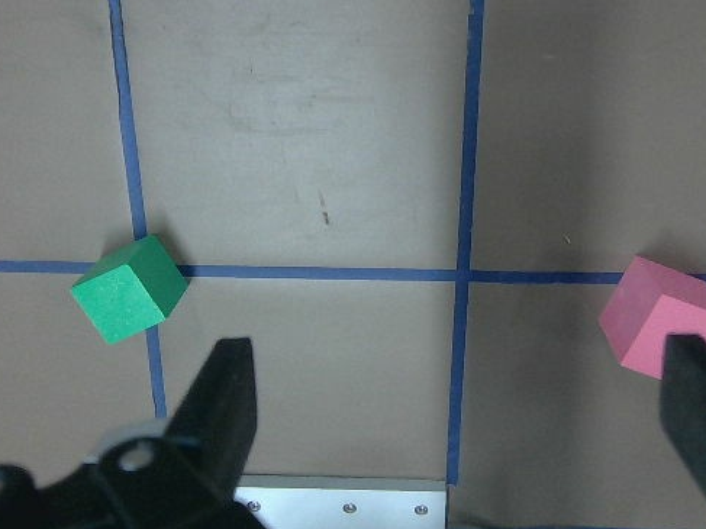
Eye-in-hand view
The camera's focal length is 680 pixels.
Are my jaws positioned on the left of the green cube at (x=131, y=290)? True or false?
false
left or right: which way must the pink cube at (x=655, y=302) shift to be centred horizontally in the frame?
left
Would moving the gripper ahead by 170 millimetres carry its fingertips past the green cube at (x=131, y=290)? True or false?
false
